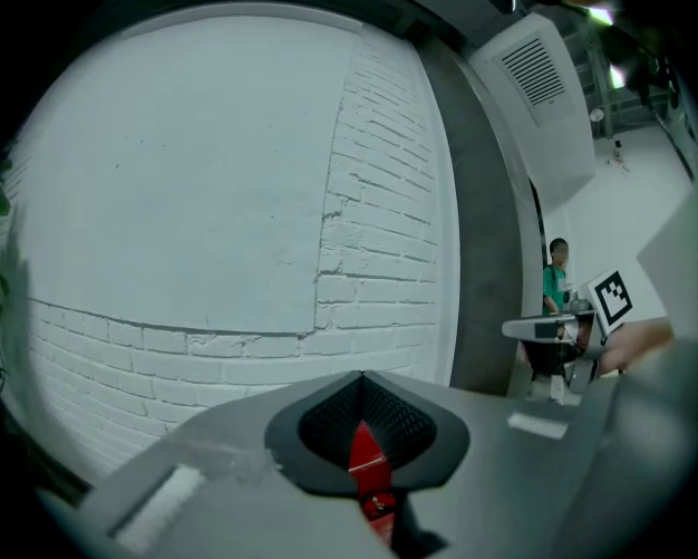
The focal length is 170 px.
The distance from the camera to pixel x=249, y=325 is 30.0 centimeters.
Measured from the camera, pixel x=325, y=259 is 36.2 centimeters away.
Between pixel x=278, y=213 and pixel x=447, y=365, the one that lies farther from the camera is pixel x=447, y=365.
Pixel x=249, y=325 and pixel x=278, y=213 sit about 23.3 centimeters from each other.
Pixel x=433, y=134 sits 52.9 centimeters from the camera.
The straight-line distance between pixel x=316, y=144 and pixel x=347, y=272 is 33.4 centimeters.
